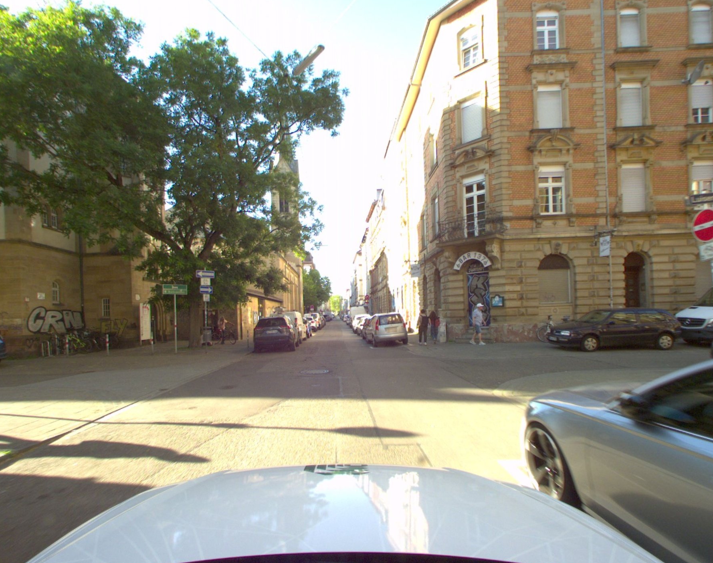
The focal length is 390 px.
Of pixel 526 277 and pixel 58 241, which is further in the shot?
pixel 58 241

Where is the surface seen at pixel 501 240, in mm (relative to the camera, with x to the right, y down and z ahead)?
(6226, -1706, 17494)

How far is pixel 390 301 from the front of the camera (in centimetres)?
4175

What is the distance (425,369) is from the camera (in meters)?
10.5

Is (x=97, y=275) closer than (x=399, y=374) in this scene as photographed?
No

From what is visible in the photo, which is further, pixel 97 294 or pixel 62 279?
pixel 97 294

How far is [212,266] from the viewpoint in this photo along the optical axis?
55.9 feet

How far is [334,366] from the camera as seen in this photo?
37.6 feet

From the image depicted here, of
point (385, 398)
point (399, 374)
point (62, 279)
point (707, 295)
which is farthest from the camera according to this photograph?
point (62, 279)

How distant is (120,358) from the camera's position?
1521cm

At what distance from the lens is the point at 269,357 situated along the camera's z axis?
48.4 ft

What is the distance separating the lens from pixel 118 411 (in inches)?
247

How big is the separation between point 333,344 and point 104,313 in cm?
1286

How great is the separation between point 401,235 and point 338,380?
25.1 m

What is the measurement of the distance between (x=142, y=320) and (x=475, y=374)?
1848cm

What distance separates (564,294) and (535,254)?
7.43 ft

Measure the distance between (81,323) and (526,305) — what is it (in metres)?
22.5

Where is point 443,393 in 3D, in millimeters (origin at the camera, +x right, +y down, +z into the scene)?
(1617, 2084, 7260)

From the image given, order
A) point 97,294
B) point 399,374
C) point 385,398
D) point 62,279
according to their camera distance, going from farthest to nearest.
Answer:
point 97,294 → point 62,279 → point 399,374 → point 385,398

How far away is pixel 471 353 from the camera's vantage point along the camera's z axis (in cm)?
1415

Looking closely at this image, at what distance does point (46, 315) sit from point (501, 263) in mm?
21299

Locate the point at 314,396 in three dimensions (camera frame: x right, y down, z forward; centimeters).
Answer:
(-79, 211, 706)

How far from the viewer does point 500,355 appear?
13306 millimetres
